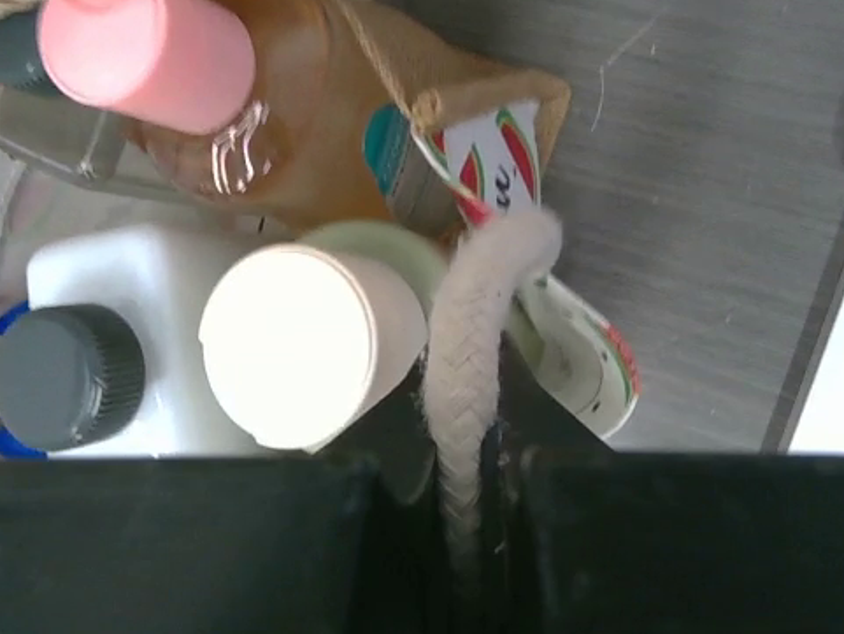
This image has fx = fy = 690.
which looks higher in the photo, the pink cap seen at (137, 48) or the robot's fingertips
The pink cap seen at (137, 48).
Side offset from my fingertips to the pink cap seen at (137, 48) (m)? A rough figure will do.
Left by 0.06 meters.
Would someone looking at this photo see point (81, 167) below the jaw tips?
No.
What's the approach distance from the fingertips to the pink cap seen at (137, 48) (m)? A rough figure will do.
About 0.03 meters.
